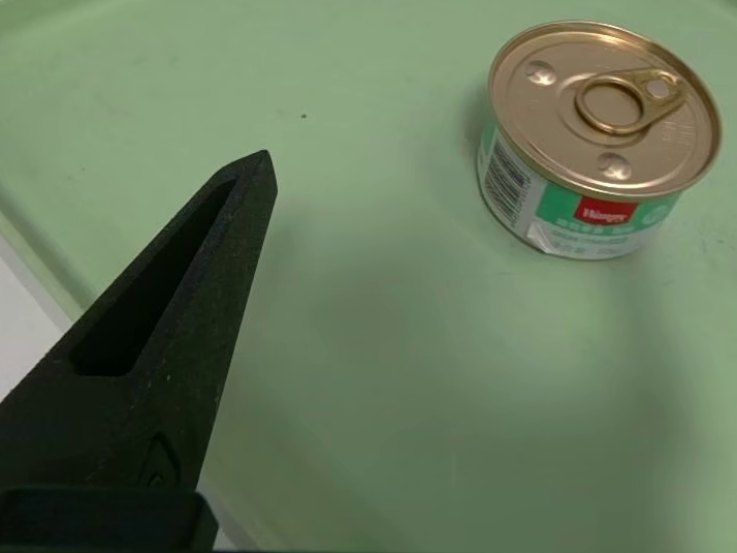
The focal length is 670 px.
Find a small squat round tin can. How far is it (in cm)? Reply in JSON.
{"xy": [604, 130], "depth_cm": 18.0}
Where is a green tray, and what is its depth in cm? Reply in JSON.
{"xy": [499, 399], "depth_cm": 16.7}
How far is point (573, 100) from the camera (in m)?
0.19
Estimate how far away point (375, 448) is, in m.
0.15
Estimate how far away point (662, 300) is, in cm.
19.1
